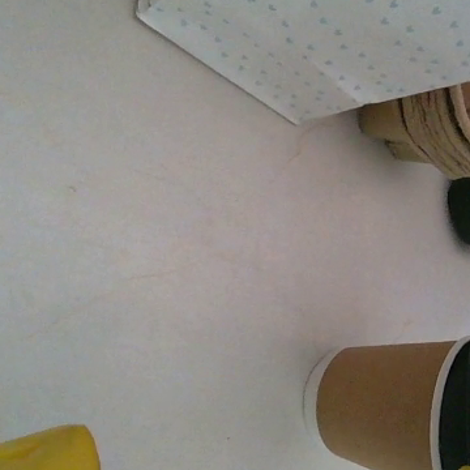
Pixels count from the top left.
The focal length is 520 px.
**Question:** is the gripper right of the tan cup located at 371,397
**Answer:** No

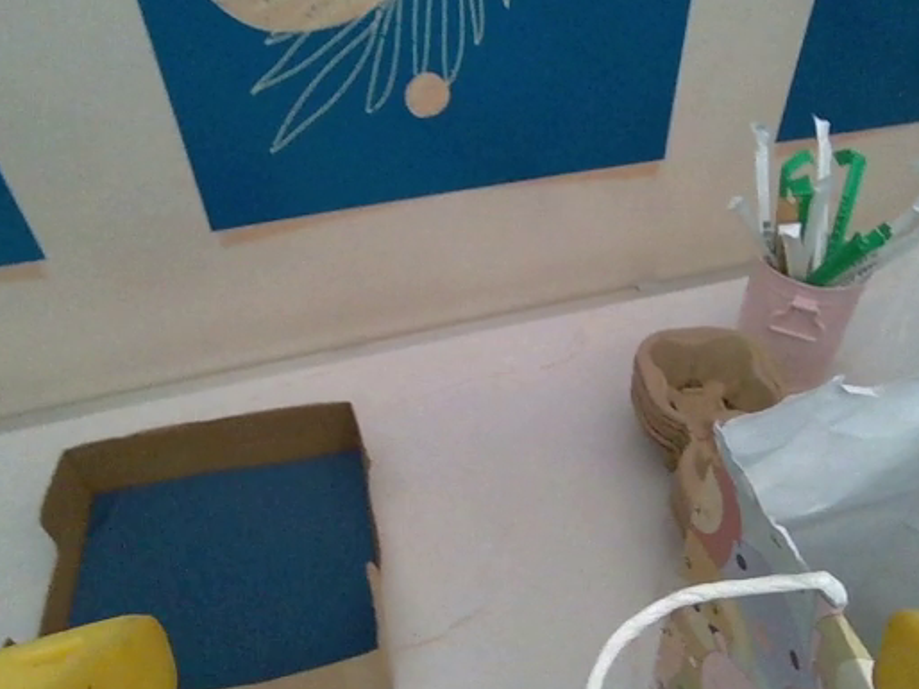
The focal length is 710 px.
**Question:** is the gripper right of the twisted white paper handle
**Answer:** No

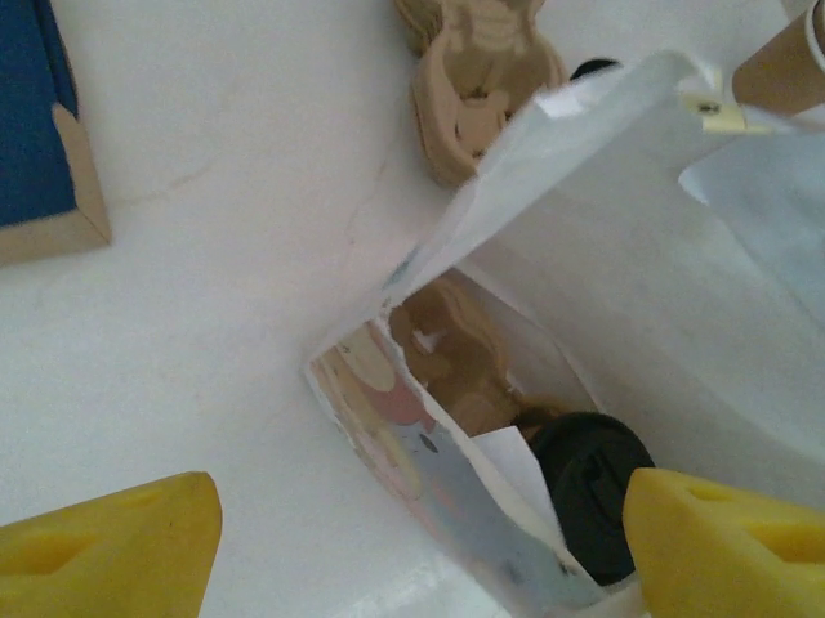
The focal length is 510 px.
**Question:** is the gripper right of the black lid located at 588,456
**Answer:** No

